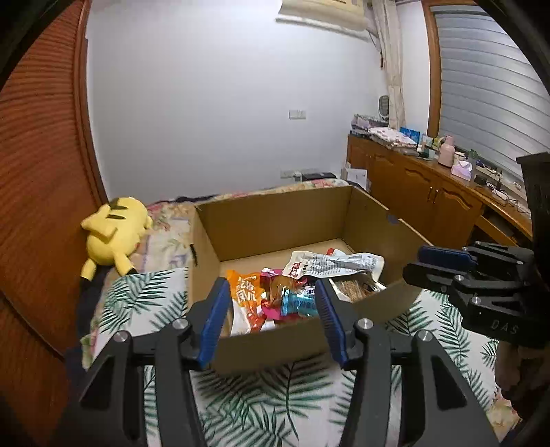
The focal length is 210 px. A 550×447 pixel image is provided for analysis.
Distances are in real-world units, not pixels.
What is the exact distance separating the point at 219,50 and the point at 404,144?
174.7cm

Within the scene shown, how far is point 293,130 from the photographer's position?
187.7 cm

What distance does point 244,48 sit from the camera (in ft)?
4.32

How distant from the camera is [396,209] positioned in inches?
62.62

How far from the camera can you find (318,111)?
5.986ft

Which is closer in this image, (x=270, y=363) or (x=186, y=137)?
(x=270, y=363)

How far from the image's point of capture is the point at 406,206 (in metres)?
1.46

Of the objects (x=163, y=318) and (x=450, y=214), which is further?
(x=450, y=214)

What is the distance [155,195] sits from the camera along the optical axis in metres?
1.81

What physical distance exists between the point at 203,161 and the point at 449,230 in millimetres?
2075

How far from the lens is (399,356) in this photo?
6.4 centimetres

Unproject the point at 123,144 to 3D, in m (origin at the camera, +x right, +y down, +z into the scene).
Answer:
(-1.359, -0.756, 1.441)

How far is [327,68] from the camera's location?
1583mm

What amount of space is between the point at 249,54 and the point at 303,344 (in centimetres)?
201.2

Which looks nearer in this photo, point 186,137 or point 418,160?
point 418,160

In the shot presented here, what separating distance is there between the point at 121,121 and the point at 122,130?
0.275ft

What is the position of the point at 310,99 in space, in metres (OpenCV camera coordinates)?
(0.350, -1.232, 1.740)
